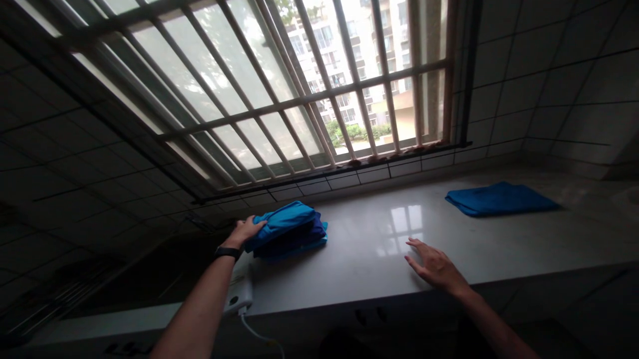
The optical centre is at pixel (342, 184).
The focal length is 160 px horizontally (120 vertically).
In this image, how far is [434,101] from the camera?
0.633 m

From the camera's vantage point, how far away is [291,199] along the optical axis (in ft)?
2.713

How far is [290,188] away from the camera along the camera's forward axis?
787 millimetres

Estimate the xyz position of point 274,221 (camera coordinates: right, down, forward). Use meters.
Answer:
(-0.211, 0.153, 0.484)

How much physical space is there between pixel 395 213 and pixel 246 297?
827mm

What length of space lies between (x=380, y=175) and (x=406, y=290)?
55.2cm

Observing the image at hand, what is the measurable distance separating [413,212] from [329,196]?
578 mm

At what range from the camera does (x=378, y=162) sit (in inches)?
28.14

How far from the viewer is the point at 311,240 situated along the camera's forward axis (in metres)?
0.516

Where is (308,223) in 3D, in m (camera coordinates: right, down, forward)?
(-0.118, 0.178, 0.534)

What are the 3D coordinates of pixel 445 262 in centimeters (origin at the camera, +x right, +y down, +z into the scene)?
(22.5, 22.9, 34.5)

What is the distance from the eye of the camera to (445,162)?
2.409ft

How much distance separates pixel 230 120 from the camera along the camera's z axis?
563 mm

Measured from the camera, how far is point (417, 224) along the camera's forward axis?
1.111 meters

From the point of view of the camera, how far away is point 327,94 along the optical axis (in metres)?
0.538
